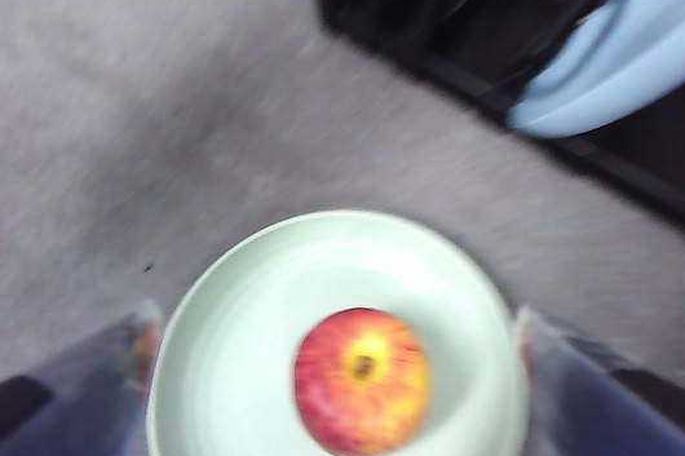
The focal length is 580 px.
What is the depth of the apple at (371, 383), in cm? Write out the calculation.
Real size ≈ 6.1 cm
Opposite edges: (295, 383), (428, 383)
Size in pixels = 428 - 295 = 133 px
Distance = focal length · real size / size in pixels = 580 · 6.1 / 133 = 26.6 cm
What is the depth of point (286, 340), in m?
0.343
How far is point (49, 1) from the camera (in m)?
0.494
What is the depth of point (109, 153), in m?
0.418
